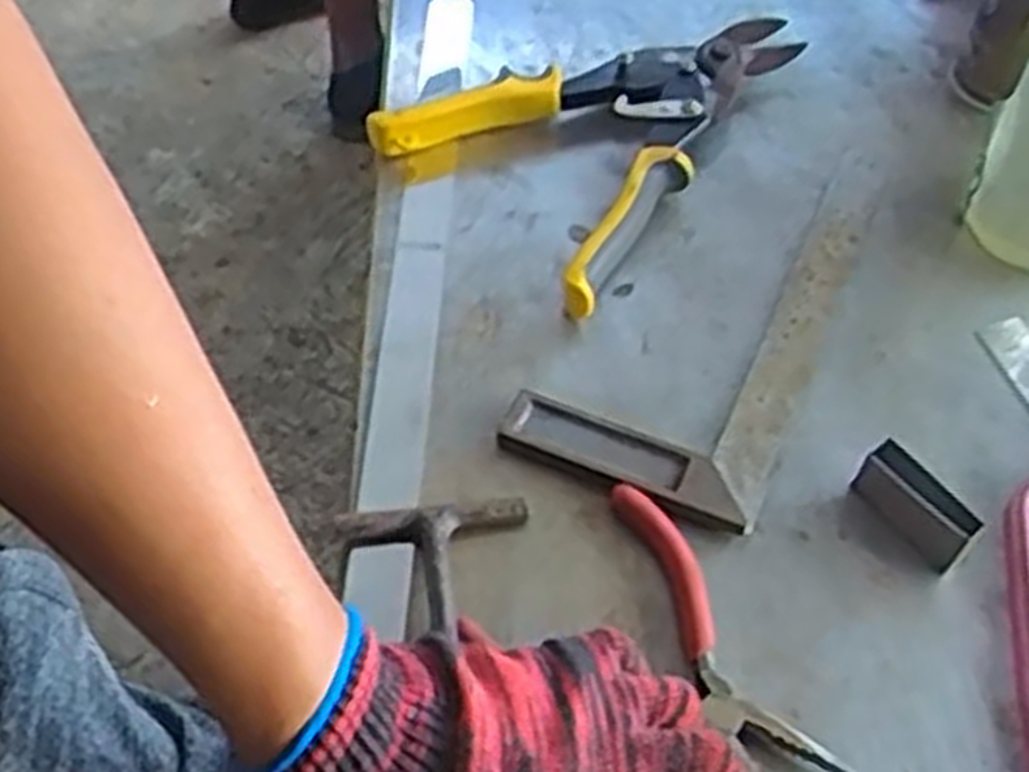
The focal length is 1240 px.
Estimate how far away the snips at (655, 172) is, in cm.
65.3
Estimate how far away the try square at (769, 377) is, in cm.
58.9
